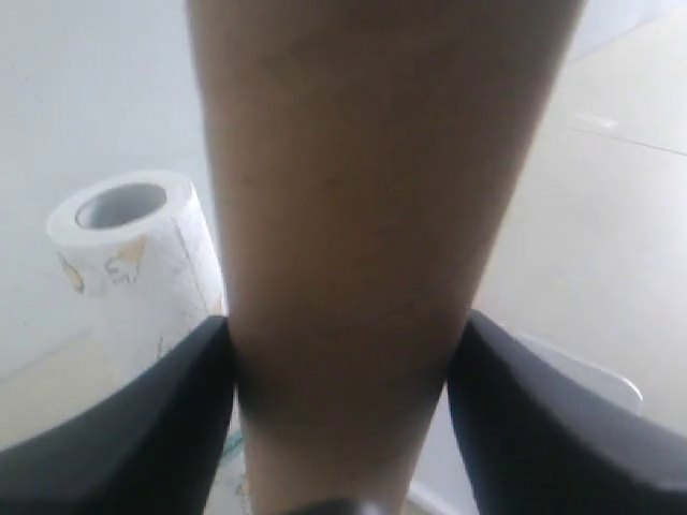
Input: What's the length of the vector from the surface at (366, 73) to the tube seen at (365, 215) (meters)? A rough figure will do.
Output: ~0.02 m
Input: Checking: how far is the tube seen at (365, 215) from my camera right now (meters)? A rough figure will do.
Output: ~0.08 m
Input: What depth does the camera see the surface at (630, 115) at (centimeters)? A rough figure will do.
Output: ~88 cm
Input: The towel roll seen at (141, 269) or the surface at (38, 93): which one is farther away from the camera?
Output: The surface at (38, 93)
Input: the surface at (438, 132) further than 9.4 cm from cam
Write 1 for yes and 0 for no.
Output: 0
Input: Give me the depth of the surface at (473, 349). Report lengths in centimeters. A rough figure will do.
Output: ~11 cm
